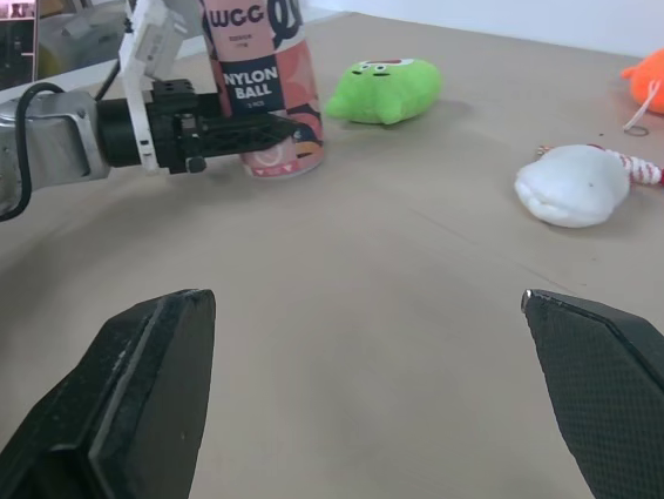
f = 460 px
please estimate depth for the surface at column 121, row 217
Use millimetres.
336
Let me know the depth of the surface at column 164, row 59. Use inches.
12.8
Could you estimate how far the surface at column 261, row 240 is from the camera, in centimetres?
29.6
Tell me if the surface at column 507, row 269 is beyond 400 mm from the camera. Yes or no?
No.
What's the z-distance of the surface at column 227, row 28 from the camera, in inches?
11.4
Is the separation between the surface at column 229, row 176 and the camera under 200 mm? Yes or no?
No.
